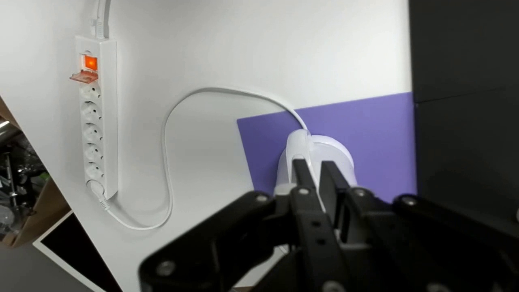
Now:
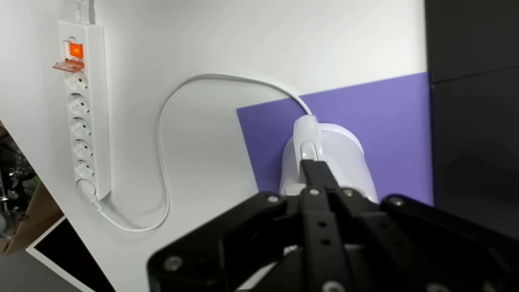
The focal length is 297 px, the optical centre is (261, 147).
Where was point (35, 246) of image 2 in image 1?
[42, 240]
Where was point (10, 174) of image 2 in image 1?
[19, 170]
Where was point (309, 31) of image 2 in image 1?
[304, 52]
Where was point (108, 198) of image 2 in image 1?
[114, 198]
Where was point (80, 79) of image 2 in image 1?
[93, 88]
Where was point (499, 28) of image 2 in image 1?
[477, 54]
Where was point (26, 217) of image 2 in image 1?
[33, 212]
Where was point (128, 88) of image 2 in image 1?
[137, 97]
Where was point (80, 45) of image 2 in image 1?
[95, 58]
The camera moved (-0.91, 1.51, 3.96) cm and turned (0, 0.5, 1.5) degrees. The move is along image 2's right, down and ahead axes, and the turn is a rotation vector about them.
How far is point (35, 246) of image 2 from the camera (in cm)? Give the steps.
Same point in image 1: (42, 240)
Lens distortion: small
With the camera's turn undone = (42, 240) rotated by (0, -0.5, -1.5) degrees = (41, 246)
Parallax in x = 41 - 35 = 6 px, too small to triangulate
Depth by eye ≈ 112.0 cm
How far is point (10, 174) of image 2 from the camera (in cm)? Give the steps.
Same point in image 1: (19, 170)
Lens distortion: small
With the camera's turn undone = (19, 170) rotated by (0, -0.5, -1.5) degrees = (15, 177)
Parallax in x = 15 - 10 = 5 px, too small to triangulate
Depth by eye ≈ 110.2 cm
